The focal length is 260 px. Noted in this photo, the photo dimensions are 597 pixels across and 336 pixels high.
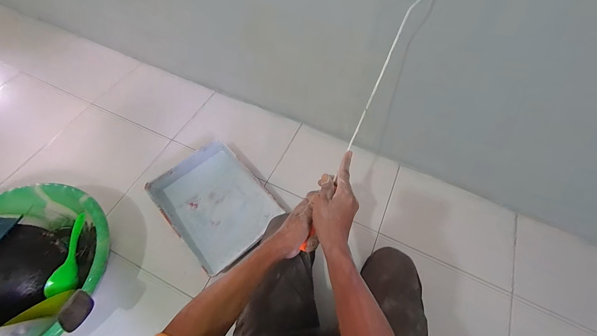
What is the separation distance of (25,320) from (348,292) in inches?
27.48

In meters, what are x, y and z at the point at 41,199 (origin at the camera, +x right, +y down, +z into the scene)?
(-0.738, 0.091, 0.742)

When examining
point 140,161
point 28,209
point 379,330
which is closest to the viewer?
point 379,330

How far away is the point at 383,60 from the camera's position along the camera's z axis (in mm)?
646

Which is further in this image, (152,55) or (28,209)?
(152,55)

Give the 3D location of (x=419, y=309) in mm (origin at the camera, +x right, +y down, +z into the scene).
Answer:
(265, 311, 567)

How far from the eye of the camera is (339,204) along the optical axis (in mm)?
441

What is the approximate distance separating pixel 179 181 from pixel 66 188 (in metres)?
0.289

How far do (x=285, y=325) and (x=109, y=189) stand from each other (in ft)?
2.653

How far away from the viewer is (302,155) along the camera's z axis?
992mm

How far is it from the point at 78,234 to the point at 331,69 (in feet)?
2.950

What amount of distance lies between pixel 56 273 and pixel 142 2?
0.995 m

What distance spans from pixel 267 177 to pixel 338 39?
0.516 meters

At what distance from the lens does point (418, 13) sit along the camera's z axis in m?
0.539

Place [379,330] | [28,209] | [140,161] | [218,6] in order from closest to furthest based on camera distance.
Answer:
1. [379,330]
2. [28,209]
3. [140,161]
4. [218,6]

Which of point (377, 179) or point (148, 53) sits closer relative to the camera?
point (377, 179)

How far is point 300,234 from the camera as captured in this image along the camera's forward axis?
472 mm

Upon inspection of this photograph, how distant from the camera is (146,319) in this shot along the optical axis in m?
0.698

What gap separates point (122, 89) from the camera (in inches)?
45.18

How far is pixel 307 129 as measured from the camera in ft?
3.357

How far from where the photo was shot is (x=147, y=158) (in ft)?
3.468

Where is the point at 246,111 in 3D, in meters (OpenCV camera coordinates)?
(-0.219, -0.241, 1.097)

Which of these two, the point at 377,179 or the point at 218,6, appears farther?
the point at 218,6
